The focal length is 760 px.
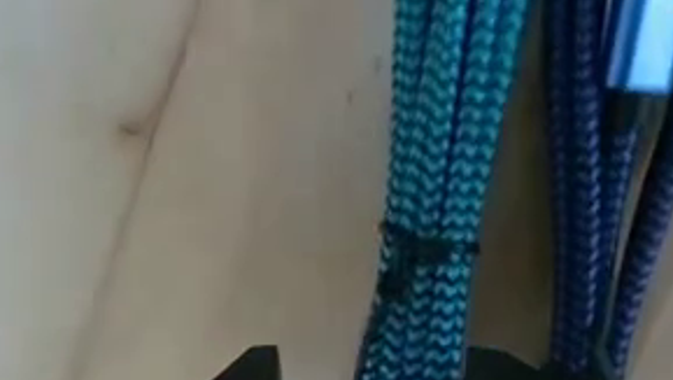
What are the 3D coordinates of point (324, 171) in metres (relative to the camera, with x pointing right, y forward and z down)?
(-0.002, 0.132, -0.003)

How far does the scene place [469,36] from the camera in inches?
4.27

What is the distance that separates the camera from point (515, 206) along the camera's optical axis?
0.12 m

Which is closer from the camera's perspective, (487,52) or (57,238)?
(487,52)

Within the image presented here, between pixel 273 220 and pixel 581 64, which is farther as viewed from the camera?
pixel 273 220

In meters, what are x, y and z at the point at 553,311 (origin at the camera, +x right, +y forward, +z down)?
(0.034, 0.118, 0.019)

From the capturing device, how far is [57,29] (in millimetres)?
138

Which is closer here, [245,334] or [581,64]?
[581,64]

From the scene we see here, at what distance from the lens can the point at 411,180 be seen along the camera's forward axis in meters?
0.11

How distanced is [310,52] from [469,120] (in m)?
0.03

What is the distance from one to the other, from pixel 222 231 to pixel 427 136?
45 millimetres

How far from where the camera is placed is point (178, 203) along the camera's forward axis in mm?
137

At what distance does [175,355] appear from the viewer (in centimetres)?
13.9

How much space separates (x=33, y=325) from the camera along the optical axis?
5.69 inches

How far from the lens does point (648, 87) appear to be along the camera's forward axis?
10.9 centimetres

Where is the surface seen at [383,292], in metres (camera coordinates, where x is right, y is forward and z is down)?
(0.007, 0.113, 0.015)

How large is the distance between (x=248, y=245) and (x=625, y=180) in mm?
63

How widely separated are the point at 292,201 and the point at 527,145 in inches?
1.60

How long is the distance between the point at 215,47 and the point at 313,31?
0.02 meters

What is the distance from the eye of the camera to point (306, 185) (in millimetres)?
132

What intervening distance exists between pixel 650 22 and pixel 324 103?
0.05m
